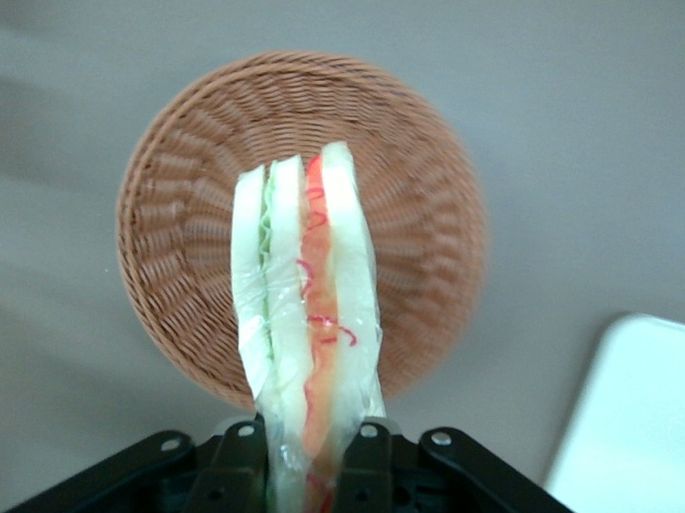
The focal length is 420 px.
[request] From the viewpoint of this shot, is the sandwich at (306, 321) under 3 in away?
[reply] no
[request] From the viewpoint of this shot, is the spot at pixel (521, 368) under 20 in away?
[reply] yes
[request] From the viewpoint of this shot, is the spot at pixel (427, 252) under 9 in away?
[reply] no
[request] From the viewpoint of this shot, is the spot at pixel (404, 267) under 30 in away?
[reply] yes
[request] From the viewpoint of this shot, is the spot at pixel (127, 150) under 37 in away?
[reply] yes
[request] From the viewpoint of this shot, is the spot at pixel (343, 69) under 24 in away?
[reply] yes
